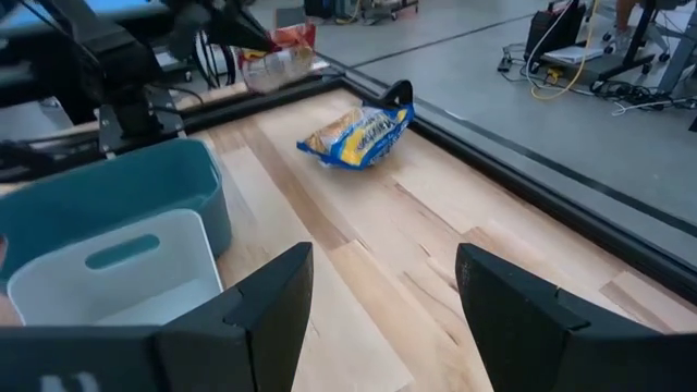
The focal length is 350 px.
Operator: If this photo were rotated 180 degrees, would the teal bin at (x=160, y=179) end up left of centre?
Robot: no
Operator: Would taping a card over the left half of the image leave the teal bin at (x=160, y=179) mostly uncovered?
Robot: no
